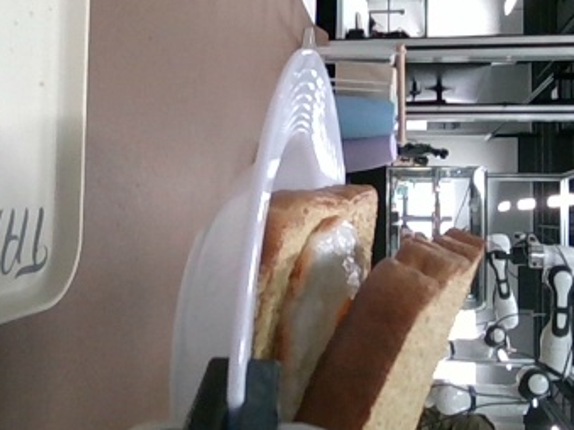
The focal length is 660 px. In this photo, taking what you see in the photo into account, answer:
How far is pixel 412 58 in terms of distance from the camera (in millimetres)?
1295

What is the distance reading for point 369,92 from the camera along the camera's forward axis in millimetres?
1131

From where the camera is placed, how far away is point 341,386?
0.18m

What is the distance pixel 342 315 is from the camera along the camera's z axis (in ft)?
0.67

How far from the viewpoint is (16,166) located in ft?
0.97

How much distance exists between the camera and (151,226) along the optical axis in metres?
0.47

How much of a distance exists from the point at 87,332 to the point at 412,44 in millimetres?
1040

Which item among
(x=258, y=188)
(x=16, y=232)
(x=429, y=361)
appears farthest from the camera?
(x=16, y=232)

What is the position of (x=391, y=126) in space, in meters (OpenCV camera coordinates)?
(0.181, -0.155, 1.132)

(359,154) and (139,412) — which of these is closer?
(139,412)

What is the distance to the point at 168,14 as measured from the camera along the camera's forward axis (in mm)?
486

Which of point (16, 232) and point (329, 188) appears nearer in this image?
point (329, 188)

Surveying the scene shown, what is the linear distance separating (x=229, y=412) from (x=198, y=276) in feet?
0.16

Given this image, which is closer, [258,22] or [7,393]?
[7,393]

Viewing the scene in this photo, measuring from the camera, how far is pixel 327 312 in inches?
7.92

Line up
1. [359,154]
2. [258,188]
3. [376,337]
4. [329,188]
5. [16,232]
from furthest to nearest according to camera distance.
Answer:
[359,154] > [16,232] > [329,188] > [376,337] > [258,188]

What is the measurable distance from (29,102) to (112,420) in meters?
0.21

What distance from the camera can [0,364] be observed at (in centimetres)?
29.4

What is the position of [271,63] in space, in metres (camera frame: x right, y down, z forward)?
(-0.021, -0.206, 0.880)

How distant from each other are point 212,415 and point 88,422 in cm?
27.4

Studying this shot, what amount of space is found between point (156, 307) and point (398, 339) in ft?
1.06

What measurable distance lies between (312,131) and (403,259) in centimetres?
5.1

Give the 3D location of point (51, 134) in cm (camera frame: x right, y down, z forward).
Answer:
(-11.8, -4.0, 32.6)
